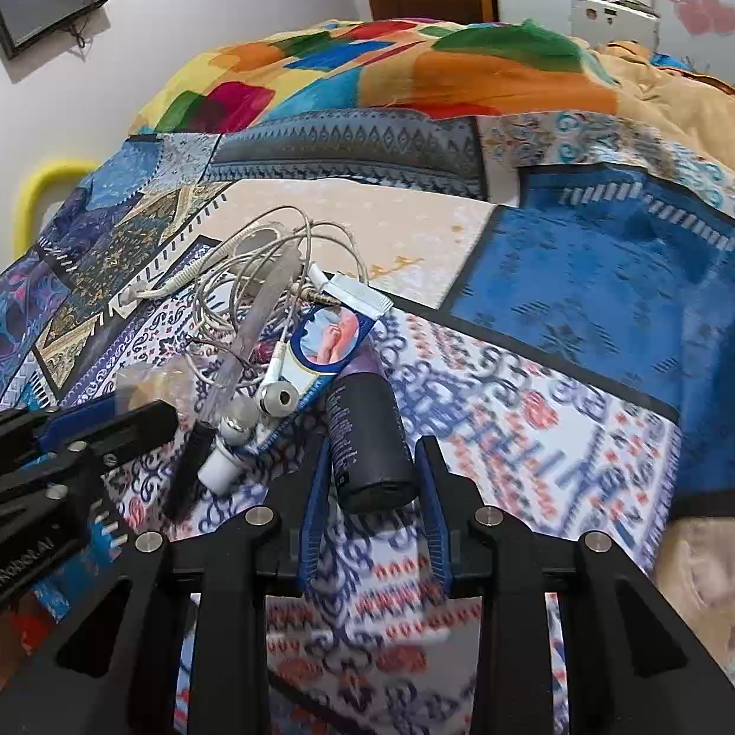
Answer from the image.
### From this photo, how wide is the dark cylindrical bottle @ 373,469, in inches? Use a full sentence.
The span of the dark cylindrical bottle @ 373,469 from edge to edge is 0.9 in.

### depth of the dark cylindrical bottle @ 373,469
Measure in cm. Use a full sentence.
The dark cylindrical bottle @ 373,469 sits 9.9 cm from the camera.

